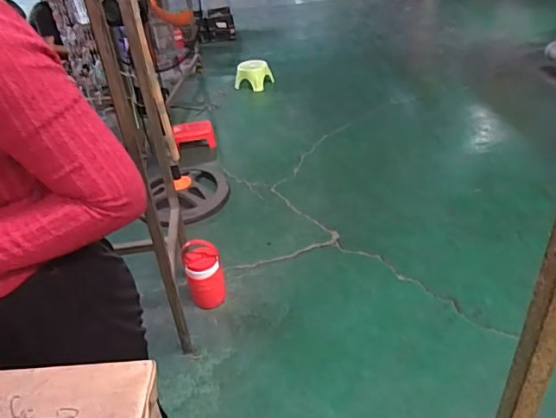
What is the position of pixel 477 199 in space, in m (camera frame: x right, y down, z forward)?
(0.933, -0.047, 2.260)

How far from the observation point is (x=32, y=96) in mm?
489

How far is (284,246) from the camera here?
2.032 m

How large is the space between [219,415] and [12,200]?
106.4cm

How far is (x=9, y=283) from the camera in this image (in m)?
0.654

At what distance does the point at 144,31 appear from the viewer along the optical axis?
2.050 meters

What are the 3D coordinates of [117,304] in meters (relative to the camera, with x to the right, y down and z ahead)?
(-0.251, 0.150, 0.757)

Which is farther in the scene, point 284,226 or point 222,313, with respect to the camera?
point 284,226

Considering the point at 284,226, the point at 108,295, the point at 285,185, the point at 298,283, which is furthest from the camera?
the point at 285,185

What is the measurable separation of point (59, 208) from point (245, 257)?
1474 millimetres

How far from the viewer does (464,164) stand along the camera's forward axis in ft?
8.234

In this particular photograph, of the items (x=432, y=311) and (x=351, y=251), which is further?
(x=351, y=251)

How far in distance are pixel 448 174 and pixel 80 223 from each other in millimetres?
2191

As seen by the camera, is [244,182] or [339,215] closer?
[339,215]

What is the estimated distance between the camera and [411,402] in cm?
141.8

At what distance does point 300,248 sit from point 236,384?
670mm

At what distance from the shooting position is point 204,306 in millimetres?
1744

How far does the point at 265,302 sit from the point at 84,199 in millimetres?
1316

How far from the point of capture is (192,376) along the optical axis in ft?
5.122

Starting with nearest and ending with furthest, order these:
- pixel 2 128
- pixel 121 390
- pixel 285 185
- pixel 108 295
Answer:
pixel 2 128 < pixel 121 390 < pixel 108 295 < pixel 285 185

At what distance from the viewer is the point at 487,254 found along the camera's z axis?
1830 millimetres

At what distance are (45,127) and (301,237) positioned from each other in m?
1.642

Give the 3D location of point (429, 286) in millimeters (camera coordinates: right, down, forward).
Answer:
(567, 289, 1803)
